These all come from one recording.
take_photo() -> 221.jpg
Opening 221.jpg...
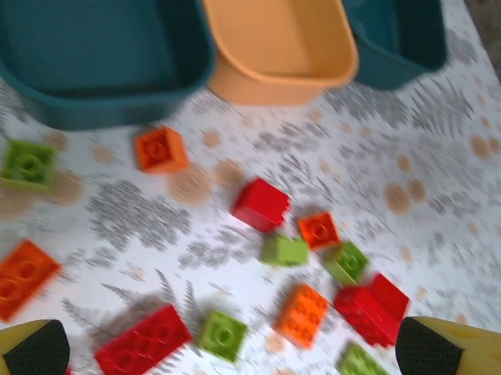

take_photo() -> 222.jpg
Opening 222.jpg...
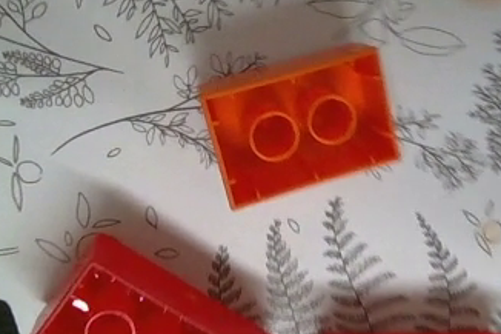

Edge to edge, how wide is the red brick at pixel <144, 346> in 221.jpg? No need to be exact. 3 centimetres
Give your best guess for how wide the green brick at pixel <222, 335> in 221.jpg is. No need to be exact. 4 centimetres
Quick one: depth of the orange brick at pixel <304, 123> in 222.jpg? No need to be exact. 16 centimetres
